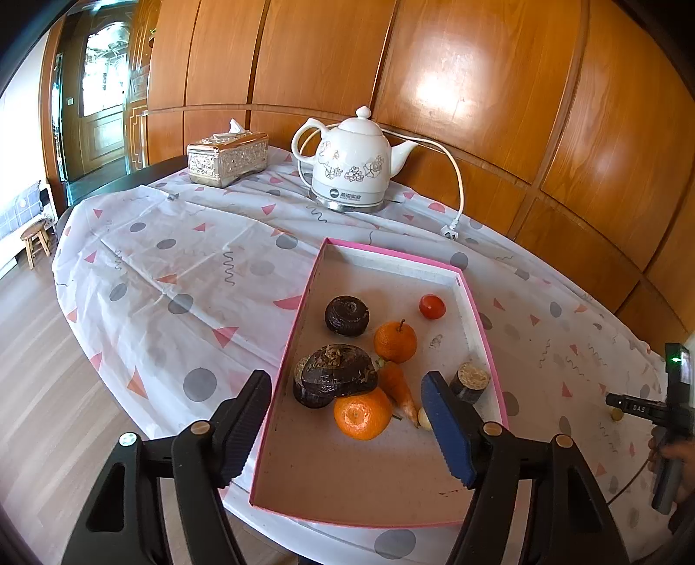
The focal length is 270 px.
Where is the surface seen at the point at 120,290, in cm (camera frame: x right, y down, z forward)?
(-27.7, -1.6, 24.1)

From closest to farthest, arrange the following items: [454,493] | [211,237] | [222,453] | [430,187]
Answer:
[222,453], [454,493], [211,237], [430,187]

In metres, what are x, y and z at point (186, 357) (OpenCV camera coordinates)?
(-0.143, 0.049, 0.207)

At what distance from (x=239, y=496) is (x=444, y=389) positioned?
17.5cm

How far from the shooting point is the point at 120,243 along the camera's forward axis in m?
0.304

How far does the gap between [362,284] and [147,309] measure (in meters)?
0.254

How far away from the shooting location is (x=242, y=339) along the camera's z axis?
23.5 cm

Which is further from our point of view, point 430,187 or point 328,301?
point 430,187

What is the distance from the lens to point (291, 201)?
45.6 cm

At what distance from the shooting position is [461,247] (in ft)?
1.297

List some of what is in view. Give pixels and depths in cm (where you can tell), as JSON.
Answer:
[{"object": "silver tissue box", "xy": [228, 159], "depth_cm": 46.3}, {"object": "pink-rimmed box", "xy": [300, 313], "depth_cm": 24.0}, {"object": "small tomato", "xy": [432, 307], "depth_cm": 28.7}, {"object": "carrot", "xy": [398, 385], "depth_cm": 21.0}, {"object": "white electric kettle", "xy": [348, 165], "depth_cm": 41.7}, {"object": "stool", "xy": [33, 230]}]

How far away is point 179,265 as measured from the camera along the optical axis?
11.55 inches

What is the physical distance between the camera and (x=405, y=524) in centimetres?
13.8

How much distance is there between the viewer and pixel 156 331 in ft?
0.711

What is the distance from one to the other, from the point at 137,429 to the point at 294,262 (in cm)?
26.8

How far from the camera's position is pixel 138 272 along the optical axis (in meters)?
0.270

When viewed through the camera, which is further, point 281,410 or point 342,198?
point 342,198

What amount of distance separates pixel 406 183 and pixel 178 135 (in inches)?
36.37
